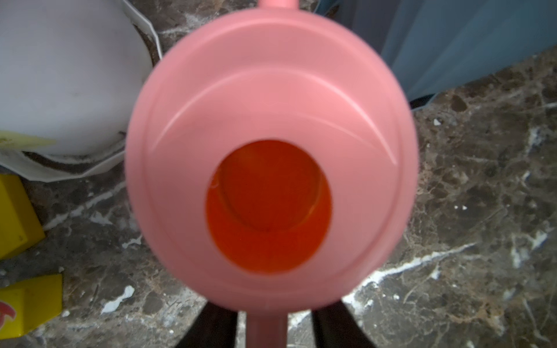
remaining end effector advance to the yellow block at pixel x=41, y=295: 31 mm
the yellow block at pixel x=41, y=295 L/R of the gripper: left
